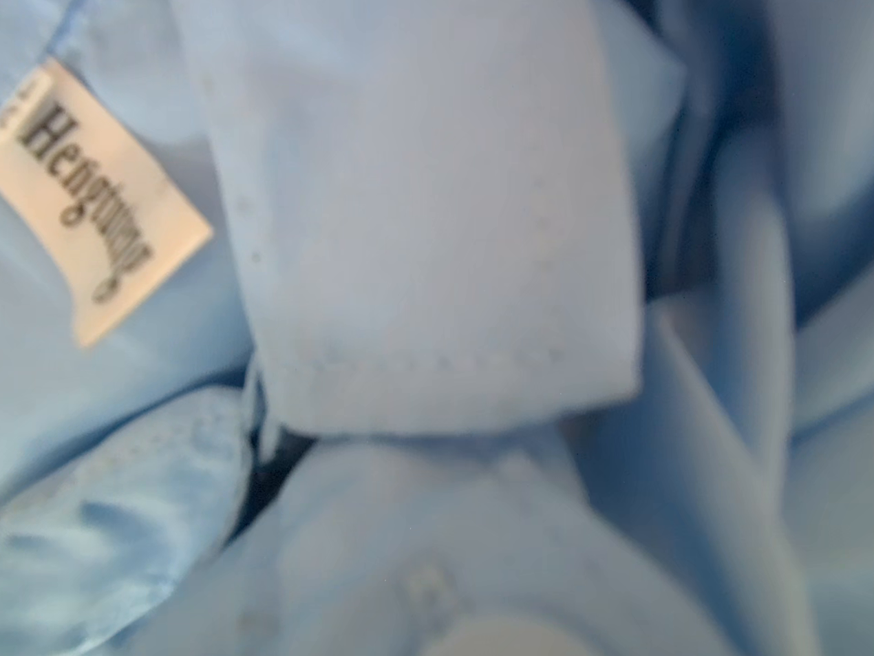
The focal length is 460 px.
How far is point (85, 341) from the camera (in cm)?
7.1
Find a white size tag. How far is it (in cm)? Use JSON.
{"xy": [118, 228], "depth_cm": 7.1}
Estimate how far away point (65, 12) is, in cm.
6.9
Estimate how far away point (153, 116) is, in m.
0.071
